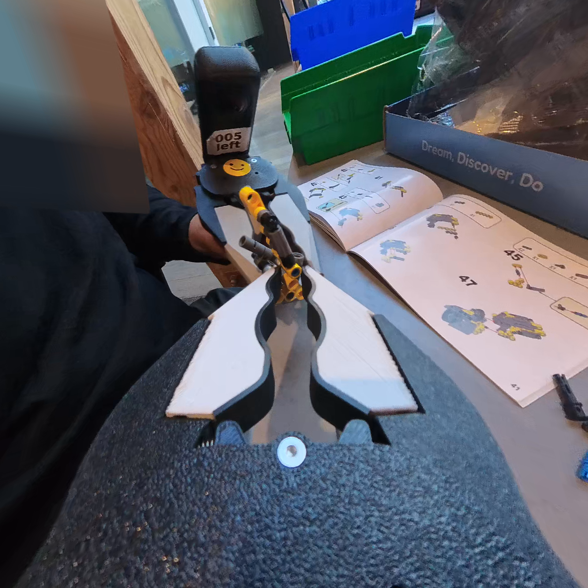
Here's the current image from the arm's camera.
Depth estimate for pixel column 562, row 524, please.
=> 0.110 m
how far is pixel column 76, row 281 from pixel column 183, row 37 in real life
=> 5.297 m
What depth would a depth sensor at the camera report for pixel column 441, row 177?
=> 0.308 m
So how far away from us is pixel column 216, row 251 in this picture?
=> 0.296 m
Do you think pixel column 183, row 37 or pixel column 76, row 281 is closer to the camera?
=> pixel column 76, row 281
